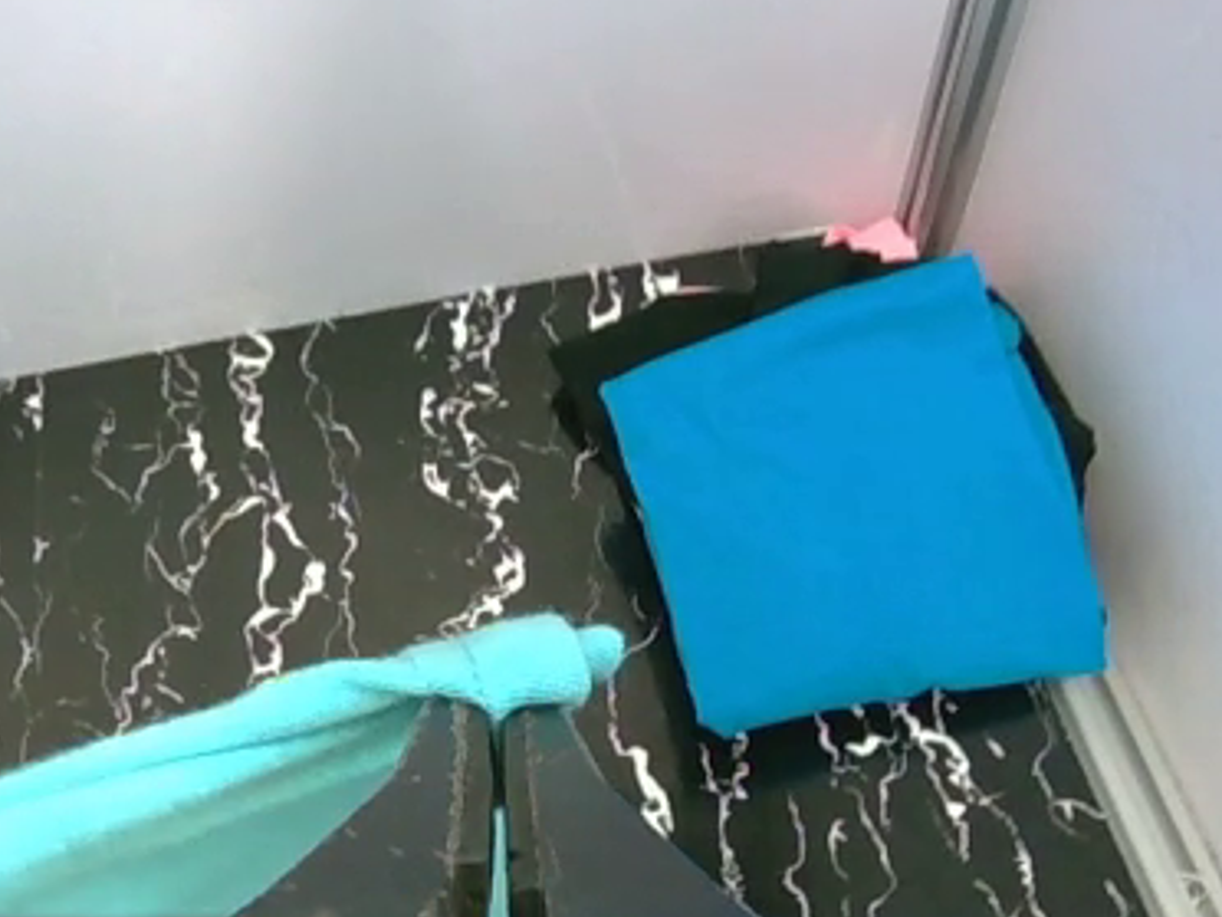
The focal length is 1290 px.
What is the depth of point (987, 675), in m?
0.61
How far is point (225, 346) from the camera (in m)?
0.79
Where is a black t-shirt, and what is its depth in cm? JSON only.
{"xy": [599, 356], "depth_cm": 72.1}
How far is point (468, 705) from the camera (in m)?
0.14
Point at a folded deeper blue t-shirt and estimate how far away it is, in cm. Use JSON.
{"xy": [862, 494], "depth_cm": 61.5}
